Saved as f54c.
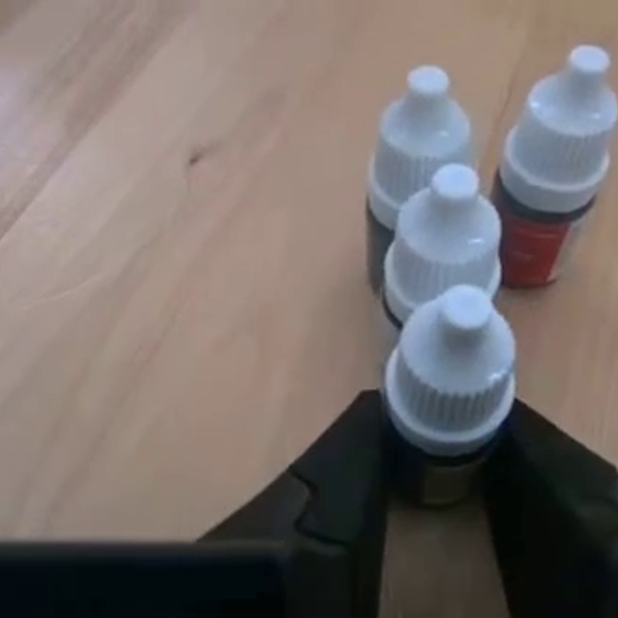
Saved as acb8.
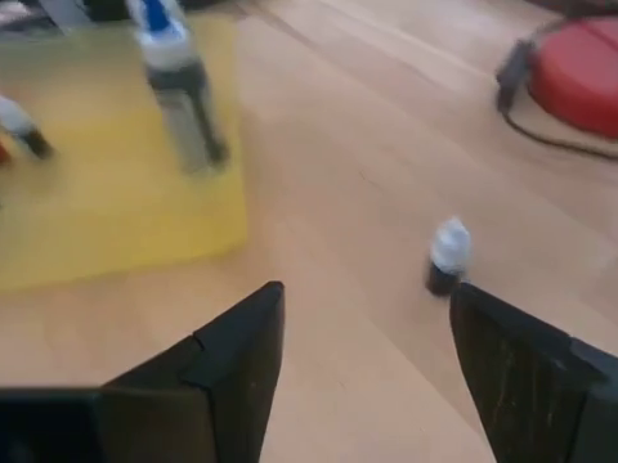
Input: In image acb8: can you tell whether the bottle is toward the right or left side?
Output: left
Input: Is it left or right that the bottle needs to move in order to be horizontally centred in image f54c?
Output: left
